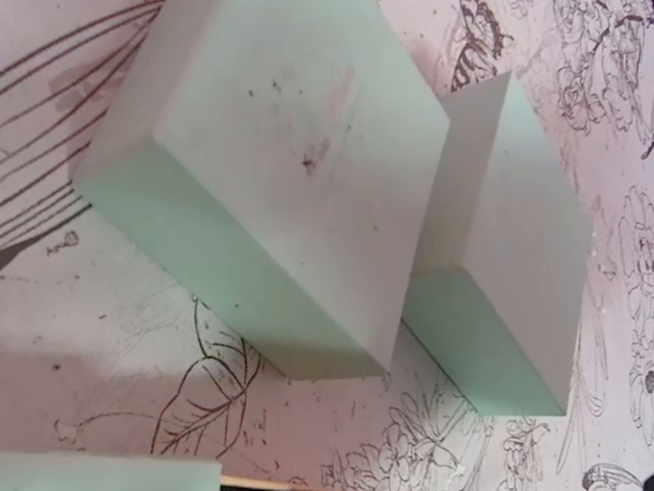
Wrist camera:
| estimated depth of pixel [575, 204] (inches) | 12 |
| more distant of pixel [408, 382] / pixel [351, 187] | pixel [408, 382] |
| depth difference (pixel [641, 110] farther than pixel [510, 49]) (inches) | 7 |
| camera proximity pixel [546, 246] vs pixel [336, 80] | pixel [336, 80] |
